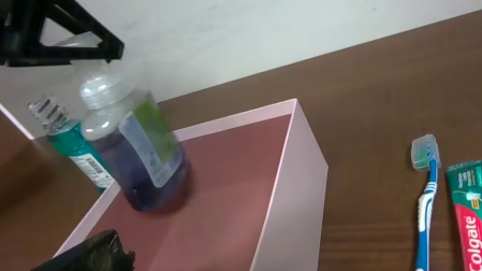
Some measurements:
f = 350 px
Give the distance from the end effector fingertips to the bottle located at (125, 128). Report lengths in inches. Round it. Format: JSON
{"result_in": 10}

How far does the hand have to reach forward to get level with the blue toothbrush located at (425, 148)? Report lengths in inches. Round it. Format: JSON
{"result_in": 9}

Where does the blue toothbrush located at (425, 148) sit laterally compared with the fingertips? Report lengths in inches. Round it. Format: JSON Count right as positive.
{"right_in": 5}

